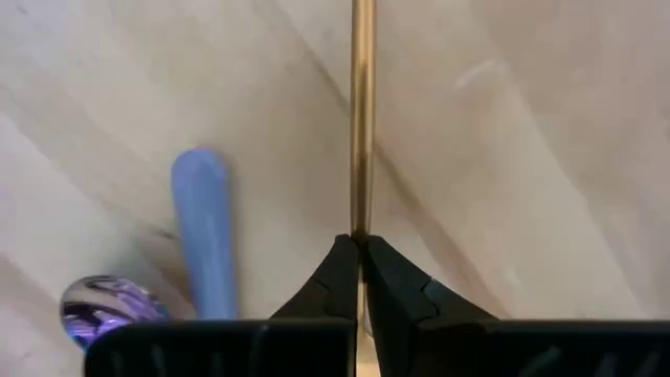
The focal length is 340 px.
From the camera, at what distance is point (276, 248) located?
0.124 m

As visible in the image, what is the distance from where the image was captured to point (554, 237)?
122 millimetres

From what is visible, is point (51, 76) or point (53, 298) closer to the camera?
point (51, 76)

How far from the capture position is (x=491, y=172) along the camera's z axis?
0.116 m

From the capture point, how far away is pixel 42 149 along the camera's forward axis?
0.381 ft

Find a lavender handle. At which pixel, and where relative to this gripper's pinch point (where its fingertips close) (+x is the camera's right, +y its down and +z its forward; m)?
(205,230), offset (-0.055, -0.004, 0.009)

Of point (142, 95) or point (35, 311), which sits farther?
point (35, 311)

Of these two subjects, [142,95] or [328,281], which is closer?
[328,281]

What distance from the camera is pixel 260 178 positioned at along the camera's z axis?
11.8cm

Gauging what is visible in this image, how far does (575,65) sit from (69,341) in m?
0.213

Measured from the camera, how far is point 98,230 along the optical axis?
0.406 feet

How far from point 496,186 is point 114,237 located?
5.47 inches

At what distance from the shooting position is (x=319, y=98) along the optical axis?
4.35 inches

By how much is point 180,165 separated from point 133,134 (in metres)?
0.020

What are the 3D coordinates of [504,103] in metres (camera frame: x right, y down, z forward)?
(0.056, -0.028, 0.110)

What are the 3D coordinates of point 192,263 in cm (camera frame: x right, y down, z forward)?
(-5.0, 2.6, 12.0)

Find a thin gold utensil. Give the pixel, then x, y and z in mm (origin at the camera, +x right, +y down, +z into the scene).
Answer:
(362,125), at (9, -21, 108)

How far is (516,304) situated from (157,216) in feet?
0.453

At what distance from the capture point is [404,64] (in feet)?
0.352
